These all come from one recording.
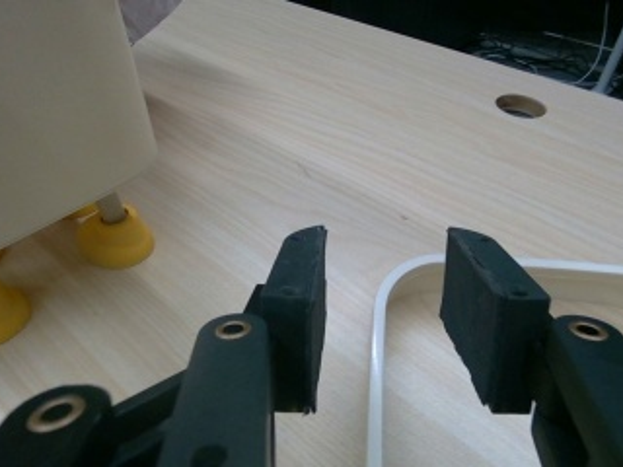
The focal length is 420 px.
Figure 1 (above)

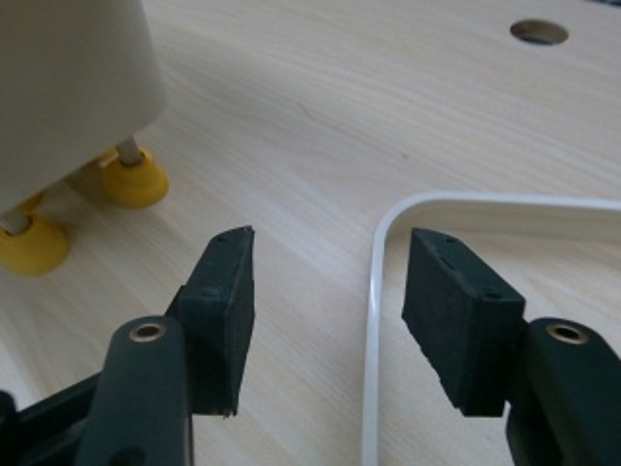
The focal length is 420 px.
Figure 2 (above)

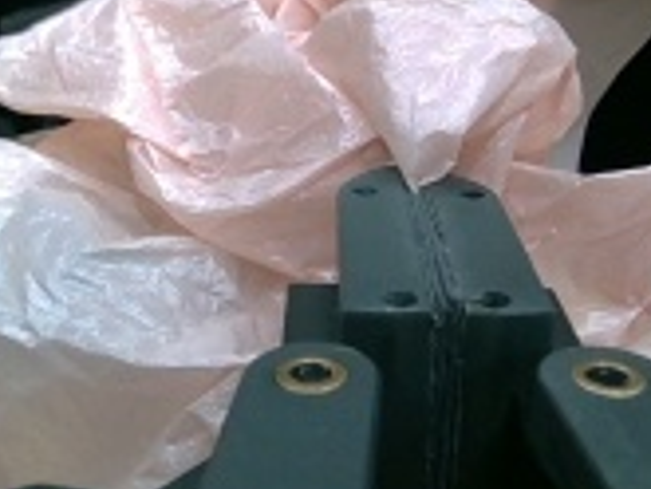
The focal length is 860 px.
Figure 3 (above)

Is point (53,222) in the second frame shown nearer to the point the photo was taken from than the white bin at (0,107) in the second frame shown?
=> Nope
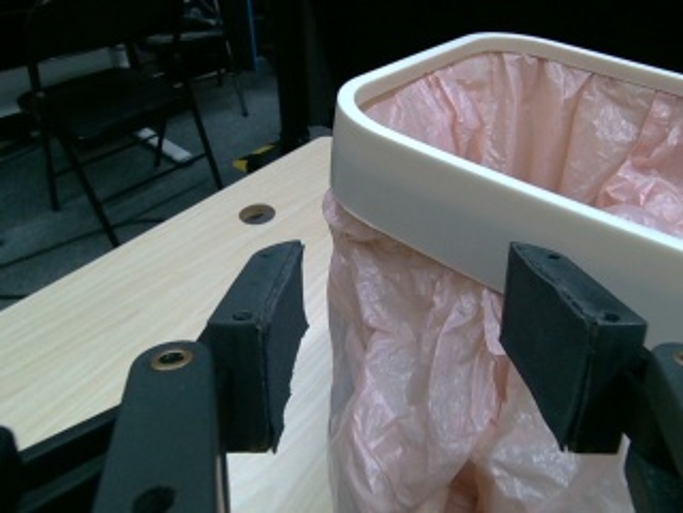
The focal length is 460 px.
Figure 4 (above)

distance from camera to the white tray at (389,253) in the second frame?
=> 9.7in
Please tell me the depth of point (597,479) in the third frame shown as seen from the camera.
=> 2.4in
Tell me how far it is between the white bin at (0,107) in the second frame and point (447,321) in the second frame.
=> 7.0in
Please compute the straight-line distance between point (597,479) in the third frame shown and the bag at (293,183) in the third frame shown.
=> 2.9in
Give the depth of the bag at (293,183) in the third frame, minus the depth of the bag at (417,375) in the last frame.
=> -0.9in
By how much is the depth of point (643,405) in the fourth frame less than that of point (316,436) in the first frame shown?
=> 4.9in
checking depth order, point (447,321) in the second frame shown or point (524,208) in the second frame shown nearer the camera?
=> Point (447,321) in the second frame shown
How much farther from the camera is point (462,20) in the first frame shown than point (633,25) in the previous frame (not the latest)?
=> 65.3in
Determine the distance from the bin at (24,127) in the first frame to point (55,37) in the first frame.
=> 1.4in
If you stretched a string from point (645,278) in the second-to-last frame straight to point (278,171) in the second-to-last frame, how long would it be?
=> 2.5in
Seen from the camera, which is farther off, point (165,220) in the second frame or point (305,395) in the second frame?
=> Point (165,220) in the second frame
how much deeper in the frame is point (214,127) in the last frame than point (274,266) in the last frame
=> 84.0in
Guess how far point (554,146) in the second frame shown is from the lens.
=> 11.6in
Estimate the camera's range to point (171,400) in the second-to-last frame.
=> 4.5in
